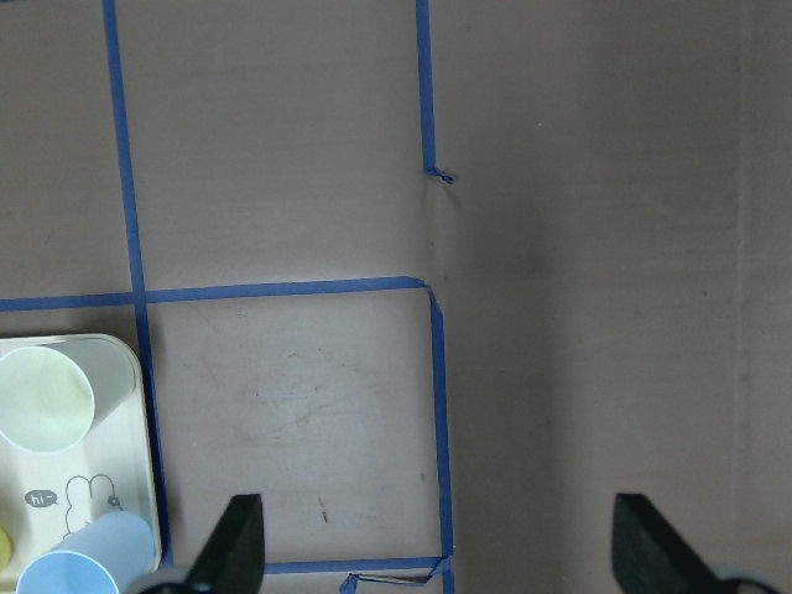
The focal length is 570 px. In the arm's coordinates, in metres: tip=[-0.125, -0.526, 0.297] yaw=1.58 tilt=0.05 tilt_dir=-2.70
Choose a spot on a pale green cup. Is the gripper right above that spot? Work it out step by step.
Pale green cup: at (43, 397)
Going straight down, the gripper lands at: (425, 344)
Offset right in the image ≈ -0.293 m
Offset up in the image ≈ -0.031 m
Image right, in the arm's axes = (cos(yaw), sin(yaw)) = (cos(1.58), sin(1.58)) = (-0.009, 1.000)
Image up, in the arm's axes = (-sin(yaw), cos(yaw)) = (-1.000, -0.009)
Move = offset right * image right + offset up * image up = -0.293 * (-0.009, 1.000) + (-0.031) * (-1.000, -0.009) = (0.034, -0.293) m
Target = tip + move = (-0.125, -0.526) + (0.034, -0.293) = (-0.091, -0.819) m
Distance to move = sqrt(0.034^2 + (-0.293)^2) = 0.295 m
Lined up (within 0.02 m)? 0.295 >= 0.02, so no
